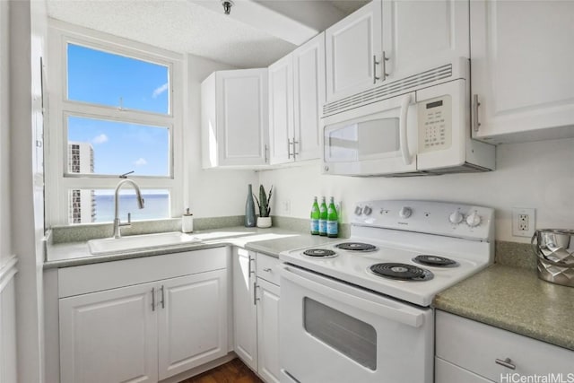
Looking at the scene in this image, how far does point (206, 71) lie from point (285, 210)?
4.85 ft

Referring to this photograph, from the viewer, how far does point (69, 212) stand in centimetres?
203

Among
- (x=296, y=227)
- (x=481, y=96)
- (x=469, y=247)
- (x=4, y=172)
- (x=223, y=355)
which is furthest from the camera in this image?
(x=296, y=227)

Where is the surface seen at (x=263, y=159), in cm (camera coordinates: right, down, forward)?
(-19, -26, 226)

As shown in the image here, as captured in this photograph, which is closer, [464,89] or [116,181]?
[464,89]

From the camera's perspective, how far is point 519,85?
3.33 ft

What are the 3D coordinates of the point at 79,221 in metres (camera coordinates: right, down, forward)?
(-1.54, 0.23, 2.08)

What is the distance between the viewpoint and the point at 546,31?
960 millimetres

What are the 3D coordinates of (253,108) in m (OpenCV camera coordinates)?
(-0.28, -0.67, 2.30)

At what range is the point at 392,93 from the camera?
1344 mm

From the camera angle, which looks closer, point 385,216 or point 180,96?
point 385,216

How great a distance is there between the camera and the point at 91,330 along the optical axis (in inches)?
60.4

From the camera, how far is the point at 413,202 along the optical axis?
158 centimetres

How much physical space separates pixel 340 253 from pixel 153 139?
189 centimetres

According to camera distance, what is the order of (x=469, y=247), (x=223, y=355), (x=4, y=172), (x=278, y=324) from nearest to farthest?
(x=4, y=172) → (x=469, y=247) → (x=278, y=324) → (x=223, y=355)

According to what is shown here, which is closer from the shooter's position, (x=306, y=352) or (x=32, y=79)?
(x=32, y=79)

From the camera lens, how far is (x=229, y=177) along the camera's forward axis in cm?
274

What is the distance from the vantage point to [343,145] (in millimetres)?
1580

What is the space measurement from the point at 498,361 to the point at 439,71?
105cm

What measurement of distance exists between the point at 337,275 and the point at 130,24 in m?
2.23

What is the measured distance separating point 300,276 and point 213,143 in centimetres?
149

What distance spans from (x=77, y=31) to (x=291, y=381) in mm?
2718

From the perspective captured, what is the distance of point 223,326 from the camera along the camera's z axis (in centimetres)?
199
